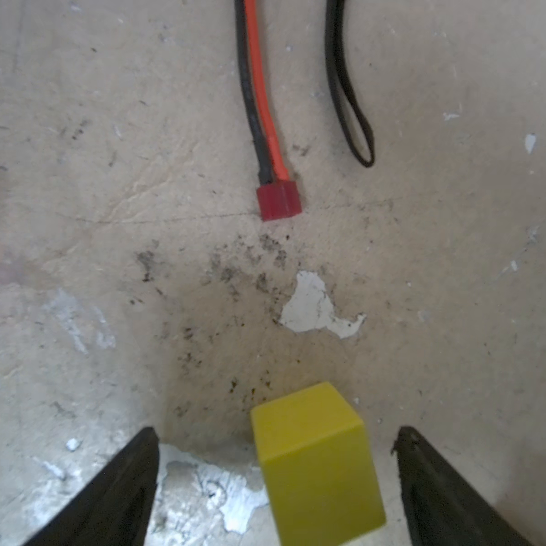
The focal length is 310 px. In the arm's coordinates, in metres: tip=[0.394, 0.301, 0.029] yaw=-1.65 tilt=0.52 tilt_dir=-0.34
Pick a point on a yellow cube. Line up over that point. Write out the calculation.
Yellow cube: at (313, 462)
Going straight down, the gripper lands at: (273, 447)
Offset right in the image ≈ 0.010 m
Offset up in the image ≈ 0.001 m
Image right, in the arm's axes = (cos(yaw), sin(yaw)) = (cos(-1.65), sin(-1.65)) = (-0.079, -0.997)
Image up, in the arm's axes = (-sin(yaw), cos(yaw)) = (0.997, -0.079)
Move = offset right * image right + offset up * image up = 0.010 * (-0.079, -0.997) + 0.001 * (0.997, -0.079) = (0.000, -0.010) m
New position = tip + move = (0.394, 0.301) + (0.000, -0.010) = (0.394, 0.291) m
Distance to move = sqrt(0.000^2 + (-0.010)^2) = 0.010 m
Lined up already (within 0.02 m)? 0.010 < 0.02, so yes
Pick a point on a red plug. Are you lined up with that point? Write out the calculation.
Red plug: at (279, 201)
Going straight down, the gripper lands at: (273, 447)
Offset right in the image ≈ 0.003 m
Offset up in the image ≈ 0.072 m
Image right, in the arm's axes = (cos(yaw), sin(yaw)) = (cos(-1.65), sin(-1.65)) = (-0.079, -0.997)
Image up, in the arm's axes = (-sin(yaw), cos(yaw)) = (0.997, -0.079)
Move = offset right * image right + offset up * image up = 0.003 * (-0.079, -0.997) + 0.072 * (0.997, -0.079) = (0.072, -0.009) m
New position = tip + move = (0.394, 0.301) + (0.072, -0.009) = (0.466, 0.292) m
Distance to move = sqrt(0.072^2 + (-0.009)^2) = 0.073 m
Lined up (within 0.02 m)? 0.073 >= 0.02, so no
